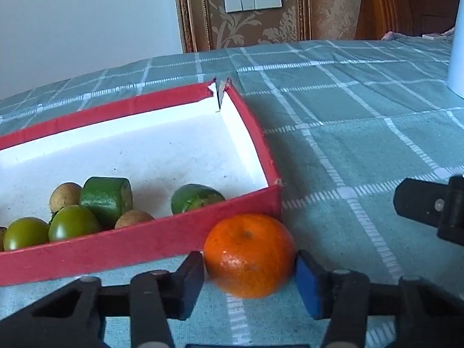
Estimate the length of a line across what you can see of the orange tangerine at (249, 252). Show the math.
Physical size: about 4.0 cm
Opposite edges: (249, 213), (249, 298)
Size in pixels = 298 - 213 = 85 px
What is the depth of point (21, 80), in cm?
66.6
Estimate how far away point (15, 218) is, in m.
0.208
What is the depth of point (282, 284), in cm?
14.1
